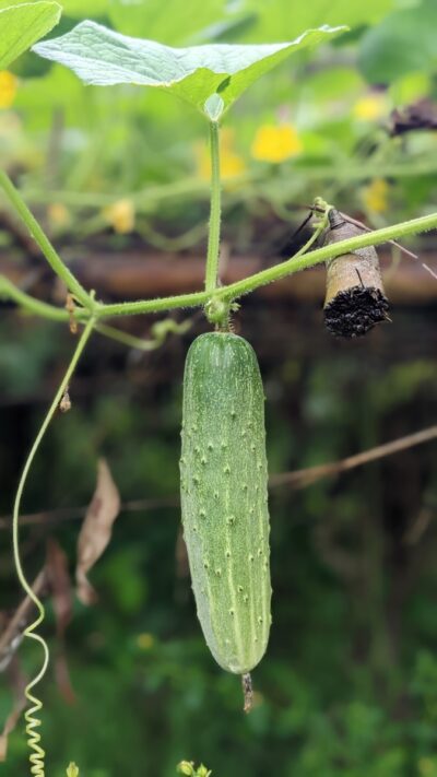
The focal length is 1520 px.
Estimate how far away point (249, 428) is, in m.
0.670
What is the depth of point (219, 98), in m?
0.681
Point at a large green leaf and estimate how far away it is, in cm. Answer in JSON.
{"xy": [172, 62], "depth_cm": 66.4}
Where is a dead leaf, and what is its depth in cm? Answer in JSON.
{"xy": [61, 612], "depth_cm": 87.5}
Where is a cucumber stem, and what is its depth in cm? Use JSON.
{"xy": [214, 211], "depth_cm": 66.9}
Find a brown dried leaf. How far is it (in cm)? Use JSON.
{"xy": [96, 530], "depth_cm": 77.2}
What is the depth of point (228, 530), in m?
0.661
